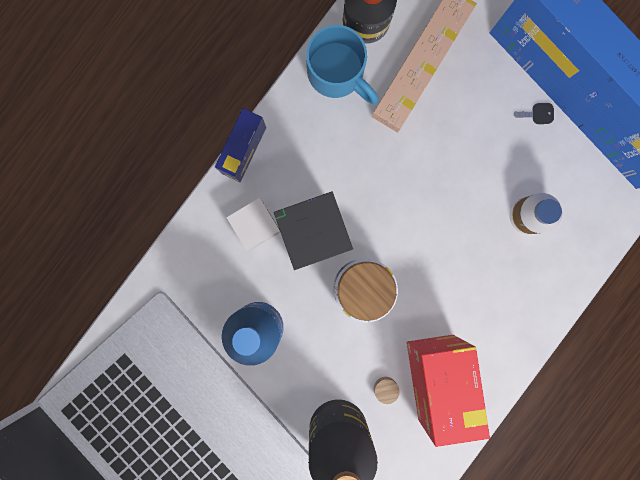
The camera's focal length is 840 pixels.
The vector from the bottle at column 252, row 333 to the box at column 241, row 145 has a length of 24.7 cm.
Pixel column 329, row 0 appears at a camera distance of 186.3 cm.
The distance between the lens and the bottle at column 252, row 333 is 90.6 cm.
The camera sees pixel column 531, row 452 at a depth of 184.2 cm.
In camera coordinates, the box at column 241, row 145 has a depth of 102.3 cm.
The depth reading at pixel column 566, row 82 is 103.0 cm.
